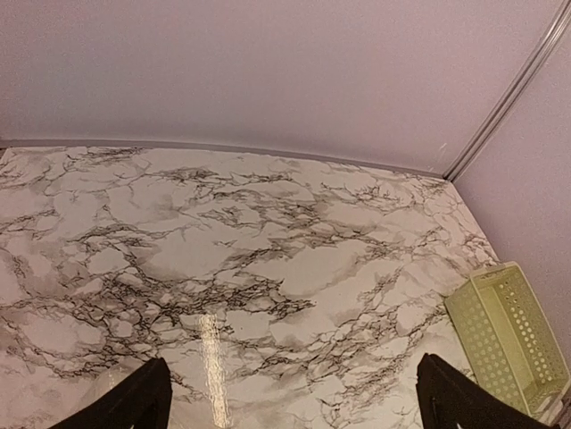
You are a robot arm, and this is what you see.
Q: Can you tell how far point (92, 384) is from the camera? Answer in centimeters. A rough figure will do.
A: 25
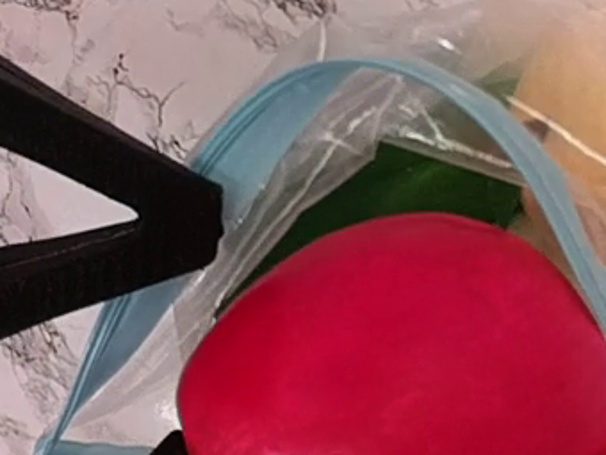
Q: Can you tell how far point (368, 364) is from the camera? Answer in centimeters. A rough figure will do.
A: 8
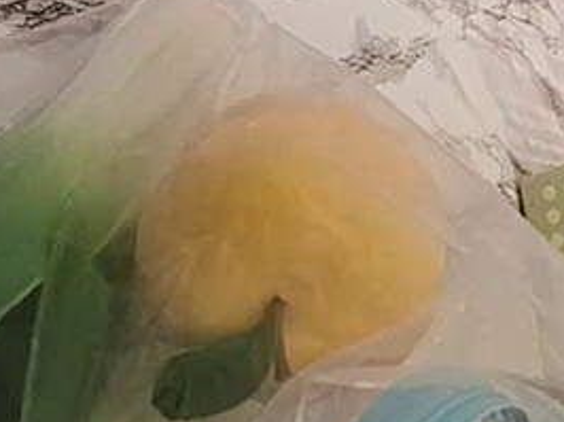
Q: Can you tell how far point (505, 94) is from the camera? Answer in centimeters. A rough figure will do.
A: 47
